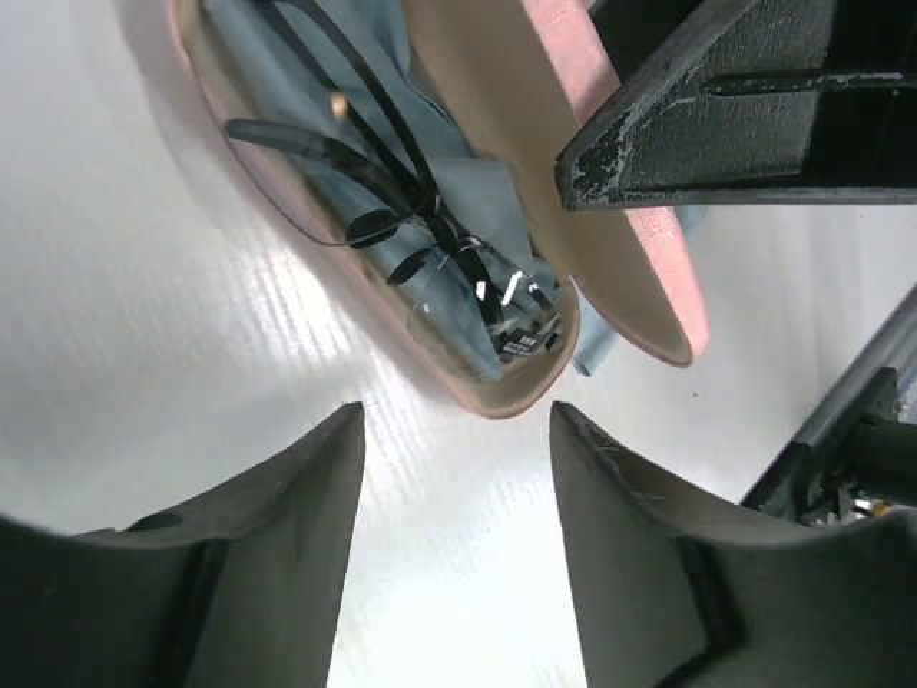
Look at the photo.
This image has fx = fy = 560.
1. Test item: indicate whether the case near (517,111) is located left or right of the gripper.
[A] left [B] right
[B] right
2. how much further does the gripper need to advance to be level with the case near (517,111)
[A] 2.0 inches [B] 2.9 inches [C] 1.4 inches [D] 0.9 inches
[A] 2.0 inches
